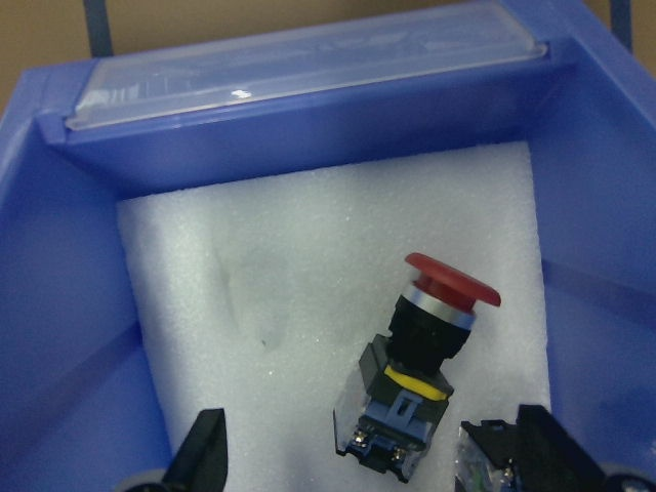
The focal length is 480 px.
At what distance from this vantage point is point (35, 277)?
0.141 meters

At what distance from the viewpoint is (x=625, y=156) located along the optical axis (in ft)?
0.460

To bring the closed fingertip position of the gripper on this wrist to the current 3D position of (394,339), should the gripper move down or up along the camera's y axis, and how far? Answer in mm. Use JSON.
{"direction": "up", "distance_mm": 23}

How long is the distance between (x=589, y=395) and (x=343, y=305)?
10.1cm

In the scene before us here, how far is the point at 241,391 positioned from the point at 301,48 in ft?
0.463

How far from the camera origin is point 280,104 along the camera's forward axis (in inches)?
6.21

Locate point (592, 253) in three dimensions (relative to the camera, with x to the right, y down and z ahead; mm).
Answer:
(92, 2, 166)

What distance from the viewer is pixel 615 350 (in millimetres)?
161

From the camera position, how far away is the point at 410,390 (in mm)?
168

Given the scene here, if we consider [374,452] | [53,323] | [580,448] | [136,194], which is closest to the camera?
[580,448]

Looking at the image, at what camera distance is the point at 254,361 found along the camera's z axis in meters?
0.205

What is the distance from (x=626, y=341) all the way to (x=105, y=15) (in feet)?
0.803

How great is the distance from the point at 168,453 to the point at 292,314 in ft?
0.271

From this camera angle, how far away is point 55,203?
157mm

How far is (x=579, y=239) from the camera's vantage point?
173 millimetres

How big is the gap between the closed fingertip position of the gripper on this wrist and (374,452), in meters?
0.021

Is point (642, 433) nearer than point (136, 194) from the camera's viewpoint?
Yes

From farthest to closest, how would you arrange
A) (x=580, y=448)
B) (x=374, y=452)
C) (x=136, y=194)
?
(x=136, y=194), (x=374, y=452), (x=580, y=448)

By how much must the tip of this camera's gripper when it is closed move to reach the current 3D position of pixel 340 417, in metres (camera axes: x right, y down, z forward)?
(-0.008, 0.010, 0.029)

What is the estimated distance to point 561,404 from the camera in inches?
8.09

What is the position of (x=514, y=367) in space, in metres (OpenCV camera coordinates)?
(0.081, 0.053, 0.210)

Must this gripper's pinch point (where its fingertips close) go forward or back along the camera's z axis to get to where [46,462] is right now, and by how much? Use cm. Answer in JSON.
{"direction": "back", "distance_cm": 2.7}

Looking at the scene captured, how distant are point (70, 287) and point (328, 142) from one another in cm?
10.4

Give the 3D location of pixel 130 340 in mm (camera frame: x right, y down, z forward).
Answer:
(-82, 38, 194)

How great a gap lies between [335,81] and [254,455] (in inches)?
6.29

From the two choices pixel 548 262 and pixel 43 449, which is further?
pixel 548 262
